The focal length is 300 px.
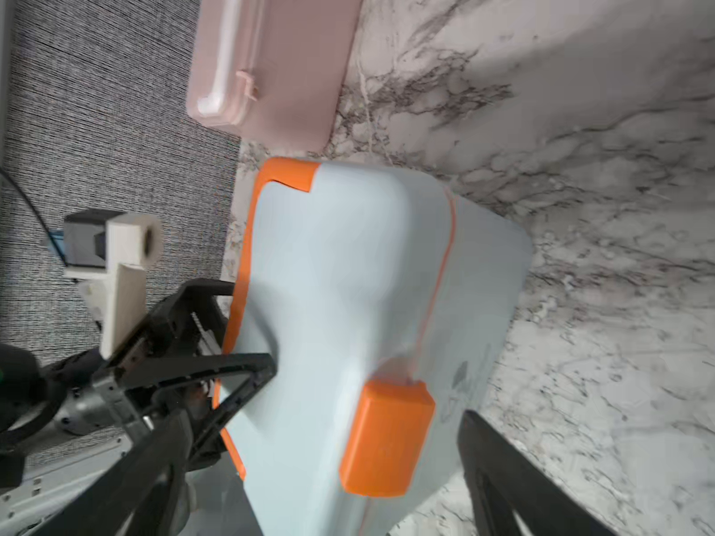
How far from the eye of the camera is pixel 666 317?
188 mm

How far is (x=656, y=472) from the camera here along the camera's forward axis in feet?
0.614

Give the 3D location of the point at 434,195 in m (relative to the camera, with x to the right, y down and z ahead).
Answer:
(0.034, -0.030, 0.139)

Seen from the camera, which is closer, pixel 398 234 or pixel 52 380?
pixel 398 234

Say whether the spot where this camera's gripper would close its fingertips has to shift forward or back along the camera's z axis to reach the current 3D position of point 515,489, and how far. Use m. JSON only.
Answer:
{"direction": "back", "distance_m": 0.022}

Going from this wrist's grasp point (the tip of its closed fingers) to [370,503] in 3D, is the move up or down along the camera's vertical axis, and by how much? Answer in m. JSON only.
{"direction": "down", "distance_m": 0.068}

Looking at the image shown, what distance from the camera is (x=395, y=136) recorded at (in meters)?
0.335

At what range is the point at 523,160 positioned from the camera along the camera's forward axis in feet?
0.797

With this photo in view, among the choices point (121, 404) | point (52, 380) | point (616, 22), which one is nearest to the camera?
point (121, 404)

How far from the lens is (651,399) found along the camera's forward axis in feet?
0.624

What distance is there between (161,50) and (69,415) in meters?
0.650

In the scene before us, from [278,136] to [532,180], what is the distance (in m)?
0.278

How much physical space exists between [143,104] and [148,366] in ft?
1.996

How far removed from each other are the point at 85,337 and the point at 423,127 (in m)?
0.718

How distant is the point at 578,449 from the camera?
211mm

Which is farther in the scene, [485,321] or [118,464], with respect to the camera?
[485,321]

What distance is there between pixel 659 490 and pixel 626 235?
13.2 centimetres

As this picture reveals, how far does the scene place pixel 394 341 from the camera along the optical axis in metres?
0.141

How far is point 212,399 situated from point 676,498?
0.269 m

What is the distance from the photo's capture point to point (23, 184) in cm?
45.0

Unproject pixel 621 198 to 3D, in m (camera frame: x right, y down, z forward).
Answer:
(0.161, -0.040, 0.203)

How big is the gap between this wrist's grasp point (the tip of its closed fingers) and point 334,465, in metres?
0.065

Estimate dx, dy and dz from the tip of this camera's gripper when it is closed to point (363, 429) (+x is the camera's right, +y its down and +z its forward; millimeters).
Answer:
(12, 19, 41)

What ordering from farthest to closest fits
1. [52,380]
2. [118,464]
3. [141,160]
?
[141,160] > [52,380] > [118,464]

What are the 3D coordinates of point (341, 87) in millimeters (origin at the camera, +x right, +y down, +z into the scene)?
(-24, -225, 395)

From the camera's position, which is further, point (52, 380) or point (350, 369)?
point (52, 380)

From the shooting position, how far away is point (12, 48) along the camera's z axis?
410 millimetres
